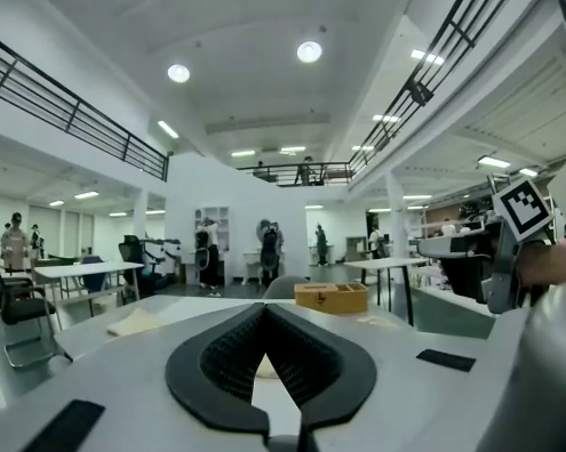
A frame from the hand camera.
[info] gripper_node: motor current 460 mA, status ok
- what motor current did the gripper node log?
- the gripper node logged a motor current of 460 mA.
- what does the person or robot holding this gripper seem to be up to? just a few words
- working at a table, exact task unclear
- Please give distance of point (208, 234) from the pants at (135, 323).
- 3.20 m.
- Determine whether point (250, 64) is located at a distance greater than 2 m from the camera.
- Yes.
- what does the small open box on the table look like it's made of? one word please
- wood
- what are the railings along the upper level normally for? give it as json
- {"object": "railing", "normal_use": "keeping people from falling off the upper level"}
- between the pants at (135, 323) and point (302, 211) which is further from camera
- Point (302, 211).
